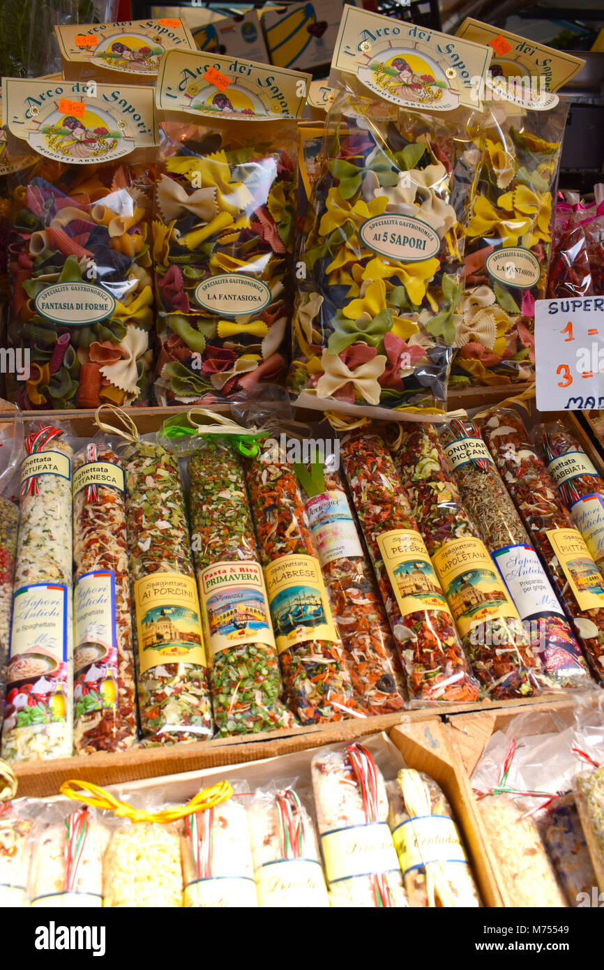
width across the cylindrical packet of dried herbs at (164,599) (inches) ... 1.6
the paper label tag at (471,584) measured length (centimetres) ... 6.3
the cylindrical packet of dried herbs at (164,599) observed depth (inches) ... 25.4
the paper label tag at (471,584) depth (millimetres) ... 678
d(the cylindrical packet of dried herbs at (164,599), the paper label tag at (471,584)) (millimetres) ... 214
